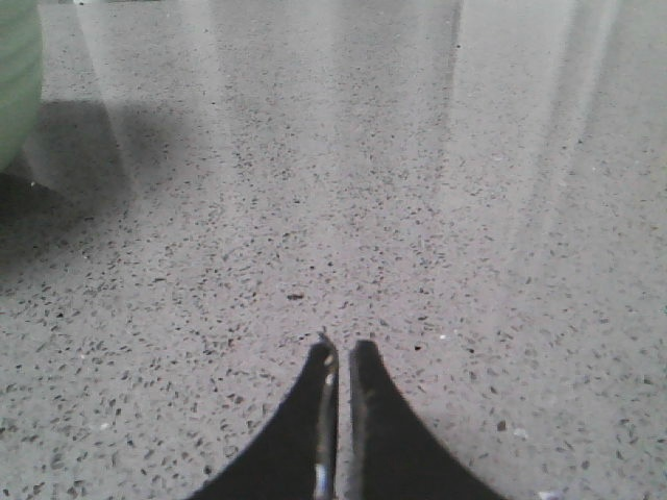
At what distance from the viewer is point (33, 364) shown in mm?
168

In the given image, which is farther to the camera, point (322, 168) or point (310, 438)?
point (322, 168)

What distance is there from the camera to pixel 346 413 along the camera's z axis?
9.7 centimetres

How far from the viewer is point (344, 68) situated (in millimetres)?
388

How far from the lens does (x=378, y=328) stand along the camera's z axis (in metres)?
0.176

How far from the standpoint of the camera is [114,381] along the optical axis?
161mm

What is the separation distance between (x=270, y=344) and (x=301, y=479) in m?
0.107

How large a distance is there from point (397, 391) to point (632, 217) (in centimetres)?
18.4

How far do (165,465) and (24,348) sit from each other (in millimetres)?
72

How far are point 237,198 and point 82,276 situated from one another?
2.99 inches

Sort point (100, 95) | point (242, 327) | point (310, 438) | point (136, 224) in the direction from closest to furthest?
point (310, 438), point (242, 327), point (136, 224), point (100, 95)

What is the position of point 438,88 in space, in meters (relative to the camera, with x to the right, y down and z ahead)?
(0.069, -0.104, 0.352)

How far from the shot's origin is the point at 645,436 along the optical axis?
142 mm

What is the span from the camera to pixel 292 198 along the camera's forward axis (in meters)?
0.245

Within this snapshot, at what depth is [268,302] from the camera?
18.8 centimetres

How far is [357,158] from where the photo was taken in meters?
0.274

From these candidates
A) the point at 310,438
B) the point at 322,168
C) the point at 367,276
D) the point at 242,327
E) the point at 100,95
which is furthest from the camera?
the point at 100,95

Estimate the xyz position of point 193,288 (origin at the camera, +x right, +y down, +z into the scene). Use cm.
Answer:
(-5.5, 1.9, 19.5)

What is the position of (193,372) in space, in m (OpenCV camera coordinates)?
(-0.046, 0.042, 0.163)

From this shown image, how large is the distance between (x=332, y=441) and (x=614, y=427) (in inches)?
4.03

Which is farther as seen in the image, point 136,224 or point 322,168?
point 322,168

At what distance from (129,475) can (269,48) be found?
1.219ft

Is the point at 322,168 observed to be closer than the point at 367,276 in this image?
No
